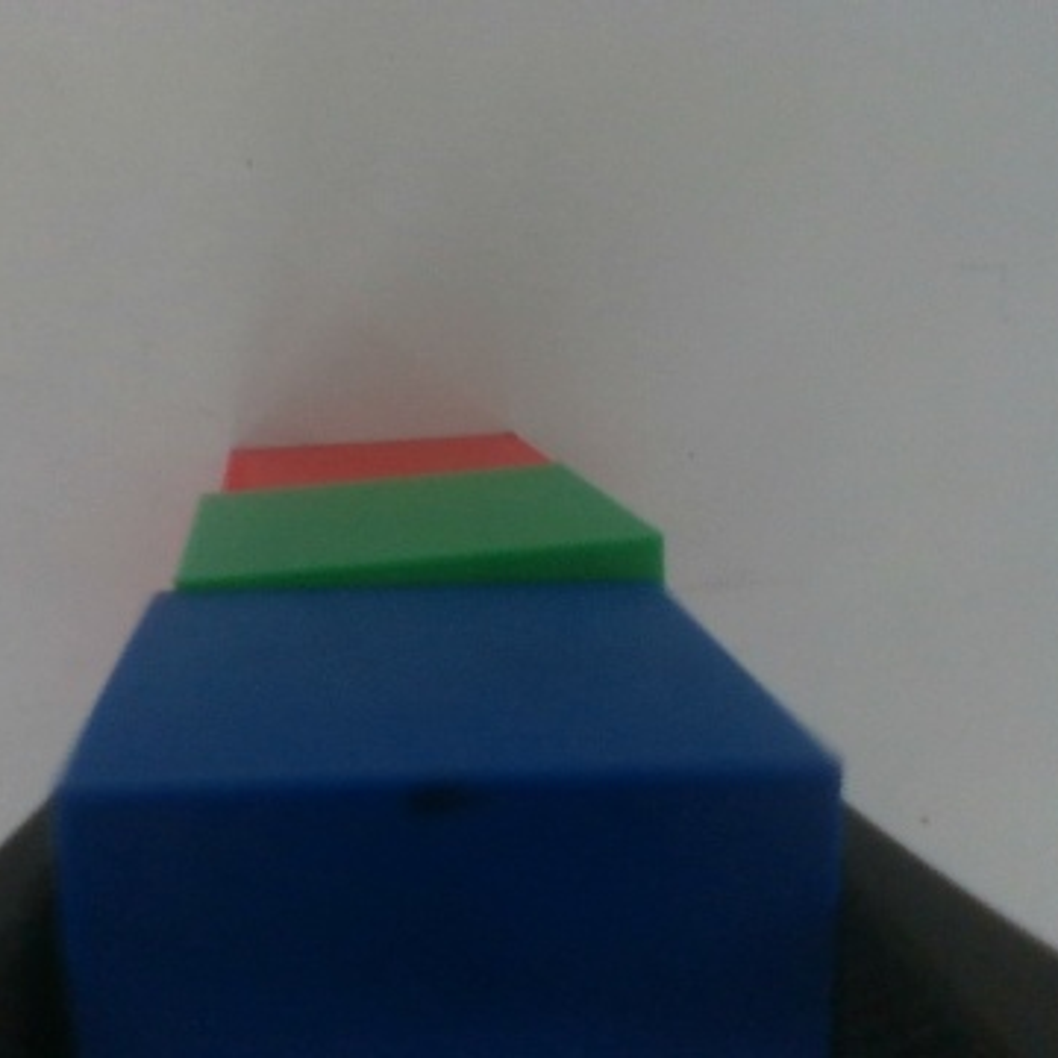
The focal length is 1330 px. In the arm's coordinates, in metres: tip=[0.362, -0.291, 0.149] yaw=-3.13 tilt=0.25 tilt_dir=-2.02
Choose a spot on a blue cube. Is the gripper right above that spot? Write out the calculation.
Blue cube: at (451, 806)
Spot straight below the gripper: (452, 856)
Offset right in the image ≈ -0.002 m
Offset up in the image ≈ 0.012 m
Image right, in the arm's axes = (cos(yaw), sin(yaw)) = (cos(-3.13), sin(-3.13)) = (-1.000, -0.012)
Image up, in the arm's axes = (-sin(yaw), cos(yaw)) = (0.012, -1.000)
Move = offset right × image right + offset up × image up = -0.002 × (-1.000, -0.012) + 0.012 × (0.012, -1.000) = (0.002, -0.012) m
Target = tip + move = (0.362, -0.291) + (0.002, -0.012) = (0.364, -0.303) m
Distance to move = √(0.002² + (-0.012)²) = 0.012 m
Lined up (within 0.02 m)? 0.012 < 0.02, so yes
